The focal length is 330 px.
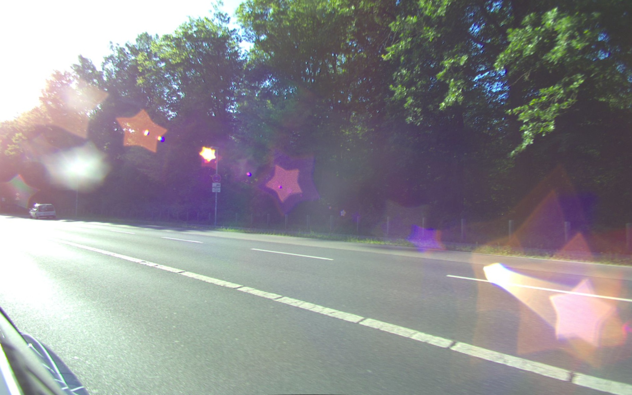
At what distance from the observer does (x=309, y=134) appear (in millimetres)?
21279

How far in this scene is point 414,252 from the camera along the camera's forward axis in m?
9.29

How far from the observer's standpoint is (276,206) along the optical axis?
966 inches

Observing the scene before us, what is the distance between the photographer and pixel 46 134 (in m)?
45.8

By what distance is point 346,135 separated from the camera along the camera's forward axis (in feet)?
92.6

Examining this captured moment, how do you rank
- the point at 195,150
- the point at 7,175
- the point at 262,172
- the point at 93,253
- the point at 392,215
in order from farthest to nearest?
the point at 7,175 → the point at 195,150 → the point at 262,172 → the point at 392,215 → the point at 93,253

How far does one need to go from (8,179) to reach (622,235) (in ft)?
271

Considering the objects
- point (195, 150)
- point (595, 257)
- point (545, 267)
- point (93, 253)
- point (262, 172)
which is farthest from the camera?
point (195, 150)

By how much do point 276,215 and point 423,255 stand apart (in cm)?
1643

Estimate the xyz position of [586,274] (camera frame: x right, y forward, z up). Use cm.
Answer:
(537, 640, -148)

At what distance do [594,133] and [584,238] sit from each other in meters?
3.62

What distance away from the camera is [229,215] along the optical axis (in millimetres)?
24803

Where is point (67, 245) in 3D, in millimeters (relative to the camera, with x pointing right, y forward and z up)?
(-9291, 12539, -1820)

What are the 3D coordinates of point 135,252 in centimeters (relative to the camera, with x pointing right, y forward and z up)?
(-554, 1038, -174)

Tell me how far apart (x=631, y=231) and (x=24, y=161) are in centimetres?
6963

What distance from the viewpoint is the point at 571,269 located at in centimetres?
676

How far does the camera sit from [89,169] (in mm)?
45401

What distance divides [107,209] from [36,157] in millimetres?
14370

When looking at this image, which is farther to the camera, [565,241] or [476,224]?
[476,224]

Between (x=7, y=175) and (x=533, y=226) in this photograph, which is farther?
(x=7, y=175)

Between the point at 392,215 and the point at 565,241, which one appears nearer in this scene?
the point at 565,241

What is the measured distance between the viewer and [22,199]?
77057mm

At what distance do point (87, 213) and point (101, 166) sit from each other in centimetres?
676
